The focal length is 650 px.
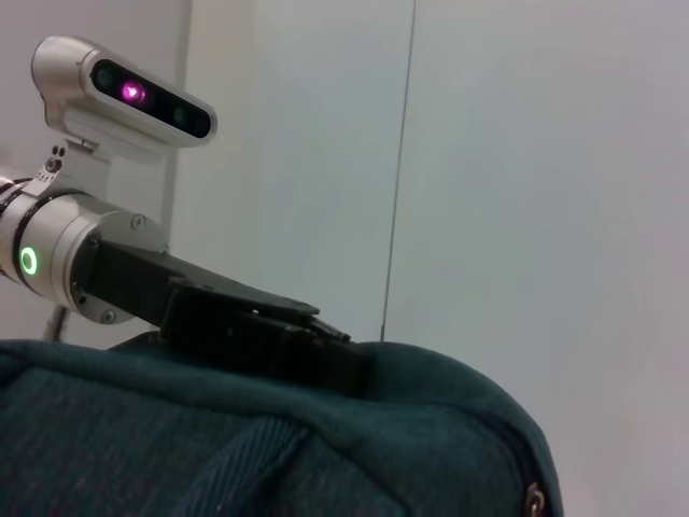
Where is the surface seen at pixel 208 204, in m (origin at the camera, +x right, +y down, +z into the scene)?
(-0.239, -0.096, 1.086)

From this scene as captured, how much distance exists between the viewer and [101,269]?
0.310 m

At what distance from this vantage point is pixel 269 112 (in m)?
0.916

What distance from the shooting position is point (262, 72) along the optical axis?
937 millimetres

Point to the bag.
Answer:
[215, 442]

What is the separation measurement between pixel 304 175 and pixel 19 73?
676mm

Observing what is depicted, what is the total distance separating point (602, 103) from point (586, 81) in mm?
25

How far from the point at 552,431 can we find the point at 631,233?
0.165 meters

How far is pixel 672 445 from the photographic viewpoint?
1.451 feet

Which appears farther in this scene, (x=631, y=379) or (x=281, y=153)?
(x=281, y=153)

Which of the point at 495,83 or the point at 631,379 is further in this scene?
the point at 495,83

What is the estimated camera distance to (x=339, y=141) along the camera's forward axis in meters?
0.769

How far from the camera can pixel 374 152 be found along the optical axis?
0.714 m

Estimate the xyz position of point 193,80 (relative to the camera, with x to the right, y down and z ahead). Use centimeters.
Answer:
(-28.4, -32.6, 117.6)

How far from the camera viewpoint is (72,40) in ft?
1.069

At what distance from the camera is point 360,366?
0.246 metres

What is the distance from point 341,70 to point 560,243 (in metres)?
0.374

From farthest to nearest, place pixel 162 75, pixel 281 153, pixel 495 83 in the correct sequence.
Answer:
pixel 162 75, pixel 281 153, pixel 495 83
